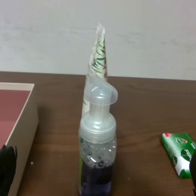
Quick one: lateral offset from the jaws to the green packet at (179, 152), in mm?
Roughly 132 mm right for the green packet at (179, 152).
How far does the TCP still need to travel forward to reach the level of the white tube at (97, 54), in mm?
Approximately 183 mm.
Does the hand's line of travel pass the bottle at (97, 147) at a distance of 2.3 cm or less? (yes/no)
No
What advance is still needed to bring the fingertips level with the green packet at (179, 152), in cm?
The green packet at (179, 152): 16 cm.
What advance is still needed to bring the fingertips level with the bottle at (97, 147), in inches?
About 3 in, forward only.
